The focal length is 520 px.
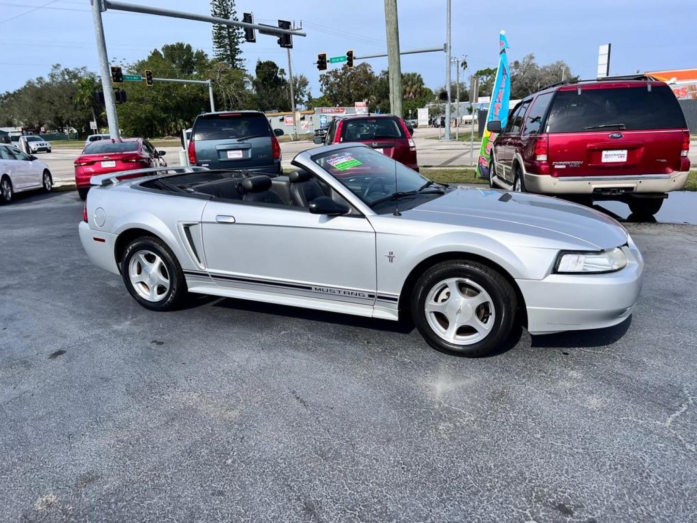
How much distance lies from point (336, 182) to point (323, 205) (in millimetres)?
325

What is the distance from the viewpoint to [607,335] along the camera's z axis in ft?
12.5

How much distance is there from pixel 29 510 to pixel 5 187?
1317 centimetres

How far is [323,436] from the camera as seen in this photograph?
275cm

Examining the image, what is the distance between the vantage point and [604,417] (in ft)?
9.19

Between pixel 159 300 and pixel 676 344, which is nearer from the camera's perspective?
pixel 676 344

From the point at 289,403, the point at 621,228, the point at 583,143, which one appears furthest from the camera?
the point at 583,143

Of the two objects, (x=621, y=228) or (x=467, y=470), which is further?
(x=621, y=228)

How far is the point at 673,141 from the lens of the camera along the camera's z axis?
6582 mm

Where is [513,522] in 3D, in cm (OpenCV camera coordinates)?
(66, 105, 211)

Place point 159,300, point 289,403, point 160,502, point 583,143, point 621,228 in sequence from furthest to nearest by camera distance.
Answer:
1. point 583,143
2. point 159,300
3. point 621,228
4. point 289,403
5. point 160,502

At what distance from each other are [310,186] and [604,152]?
4361 millimetres

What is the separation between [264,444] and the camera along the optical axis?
270 cm

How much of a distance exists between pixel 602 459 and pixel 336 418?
52.7 inches

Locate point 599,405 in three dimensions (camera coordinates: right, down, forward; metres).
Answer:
(1.40, 0.80, 2.93)

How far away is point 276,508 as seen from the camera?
2.25 metres

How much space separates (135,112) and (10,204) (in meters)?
53.2

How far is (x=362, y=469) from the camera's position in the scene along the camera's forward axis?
2.47 meters

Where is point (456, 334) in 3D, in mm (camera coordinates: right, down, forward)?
(730, 492, 3531)

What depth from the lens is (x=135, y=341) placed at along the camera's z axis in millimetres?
4078

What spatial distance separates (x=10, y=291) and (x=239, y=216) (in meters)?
3.14

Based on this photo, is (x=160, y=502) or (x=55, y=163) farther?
(x=55, y=163)

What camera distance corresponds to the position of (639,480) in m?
2.31
